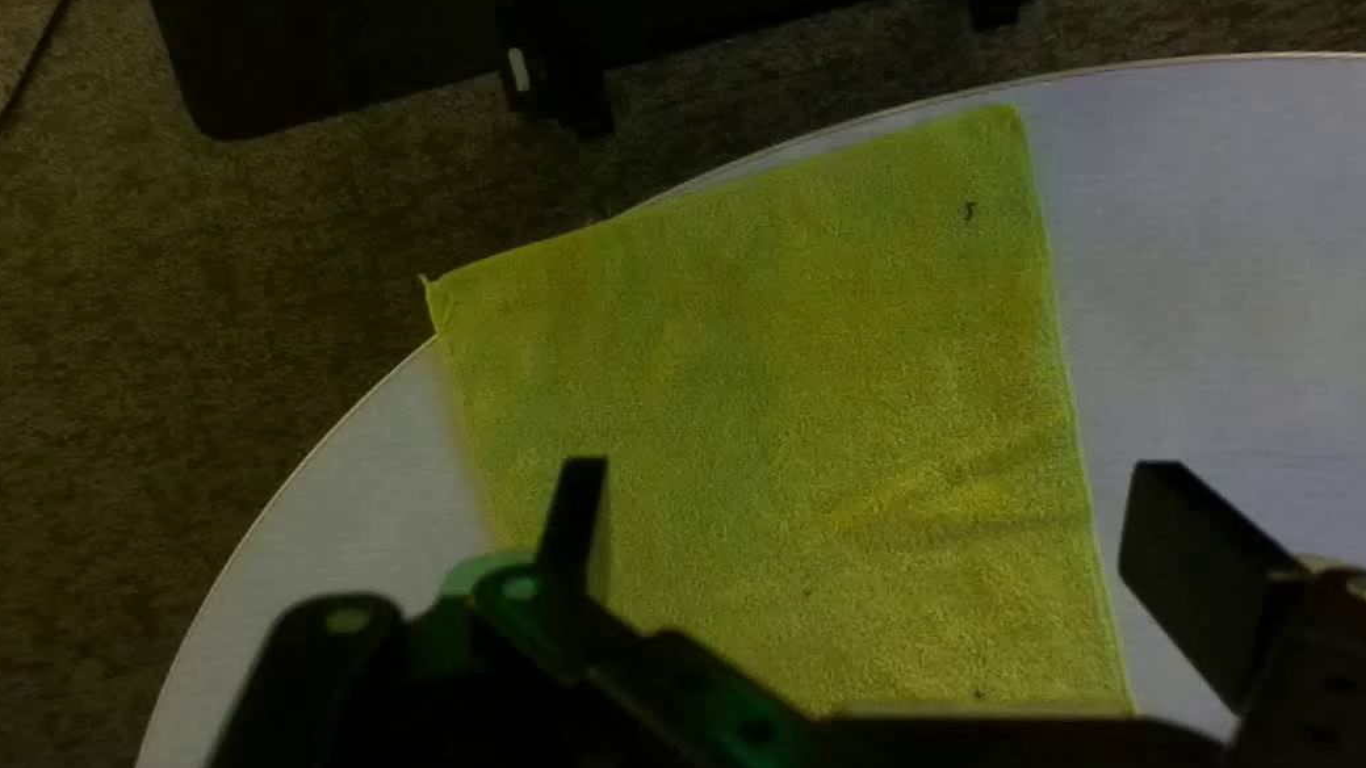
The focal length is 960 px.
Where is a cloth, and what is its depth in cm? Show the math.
Location: (780, 338)
Opposite edges: (491, 520), (1072, 404)
Size in the image = √((1072 − 491)² + (520 − 404)²) = 592 px
Actual size ≈ 32.0 cm
Depth = focal length × actual size / size in the image = 960 × 32.0 / 592 = 51.9 cm
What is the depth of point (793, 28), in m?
1.17
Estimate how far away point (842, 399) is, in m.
0.50
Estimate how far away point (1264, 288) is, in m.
0.46
